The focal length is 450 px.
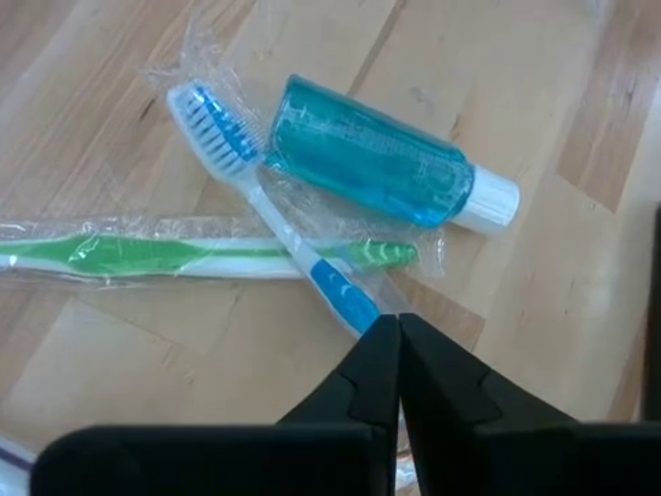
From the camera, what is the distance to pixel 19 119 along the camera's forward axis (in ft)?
0.454

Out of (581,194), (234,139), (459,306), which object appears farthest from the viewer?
(581,194)

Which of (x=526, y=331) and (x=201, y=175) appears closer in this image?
(x=201, y=175)

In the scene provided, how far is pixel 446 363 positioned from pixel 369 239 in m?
0.087

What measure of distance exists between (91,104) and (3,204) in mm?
39

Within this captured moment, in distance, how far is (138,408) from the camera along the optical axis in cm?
13.8

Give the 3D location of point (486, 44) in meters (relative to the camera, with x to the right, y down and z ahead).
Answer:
(0.067, -0.087, 0.187)

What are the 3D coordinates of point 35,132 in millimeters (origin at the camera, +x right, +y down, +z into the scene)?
(-88, -34, 139)

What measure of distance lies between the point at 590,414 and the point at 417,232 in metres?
0.111

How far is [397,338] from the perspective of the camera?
0.089 metres

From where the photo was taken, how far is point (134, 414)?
0.138m

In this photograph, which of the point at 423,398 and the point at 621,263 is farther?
the point at 621,263

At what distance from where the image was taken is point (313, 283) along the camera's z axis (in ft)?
0.474

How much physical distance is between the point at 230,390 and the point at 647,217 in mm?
202

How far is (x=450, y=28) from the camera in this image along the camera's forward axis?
18.3 centimetres

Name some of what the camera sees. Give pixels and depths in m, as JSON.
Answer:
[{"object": "green toothbrush", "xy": [124, 258], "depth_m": 0.131}, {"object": "teal tube", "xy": [372, 163], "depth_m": 0.146}, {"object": "blue-and-white wrapped toothbrush", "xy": [248, 164], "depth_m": 0.127}]

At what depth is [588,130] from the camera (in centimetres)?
19.8

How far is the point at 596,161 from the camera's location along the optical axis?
0.197 metres
